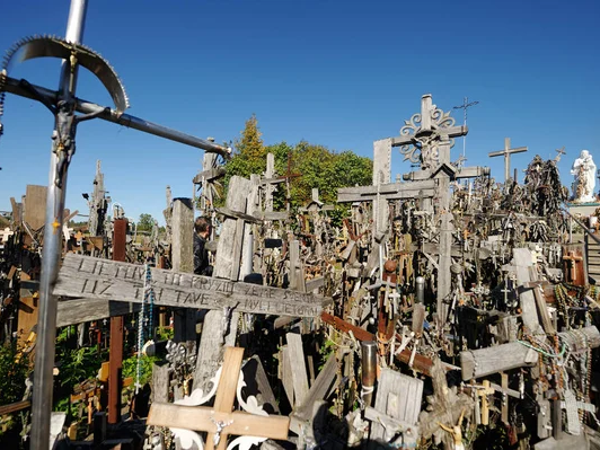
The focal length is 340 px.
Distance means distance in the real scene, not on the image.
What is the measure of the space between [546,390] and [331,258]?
7.48 meters

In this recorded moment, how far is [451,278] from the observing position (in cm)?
790

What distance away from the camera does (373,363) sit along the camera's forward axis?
9.77 ft

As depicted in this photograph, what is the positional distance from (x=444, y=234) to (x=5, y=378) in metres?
8.15

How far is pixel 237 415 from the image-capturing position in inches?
103

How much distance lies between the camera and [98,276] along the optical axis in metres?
2.49

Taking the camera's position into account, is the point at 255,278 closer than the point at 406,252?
Yes

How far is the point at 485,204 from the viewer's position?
1863 centimetres

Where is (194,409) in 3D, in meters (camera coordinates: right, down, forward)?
(-0.80, 1.40, 2.60)

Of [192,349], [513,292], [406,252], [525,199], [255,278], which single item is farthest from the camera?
[525,199]

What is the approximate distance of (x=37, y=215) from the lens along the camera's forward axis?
199 inches

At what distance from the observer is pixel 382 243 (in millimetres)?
5920

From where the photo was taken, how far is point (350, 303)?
6.03 metres

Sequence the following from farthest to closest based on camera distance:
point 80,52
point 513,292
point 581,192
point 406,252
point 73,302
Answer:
point 581,192, point 406,252, point 513,292, point 73,302, point 80,52

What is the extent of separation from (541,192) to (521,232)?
21.1ft

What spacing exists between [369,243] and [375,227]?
149 centimetres

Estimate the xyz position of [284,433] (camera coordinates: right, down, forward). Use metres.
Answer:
(-0.11, 1.59, 2.62)

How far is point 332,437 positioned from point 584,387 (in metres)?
2.99

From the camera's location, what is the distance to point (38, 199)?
516cm

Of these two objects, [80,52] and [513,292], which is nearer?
[80,52]

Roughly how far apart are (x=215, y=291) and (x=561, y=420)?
349 cm

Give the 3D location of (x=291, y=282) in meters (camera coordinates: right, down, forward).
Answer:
(-0.14, 0.96, 5.71)

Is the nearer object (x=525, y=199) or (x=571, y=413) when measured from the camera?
(x=571, y=413)
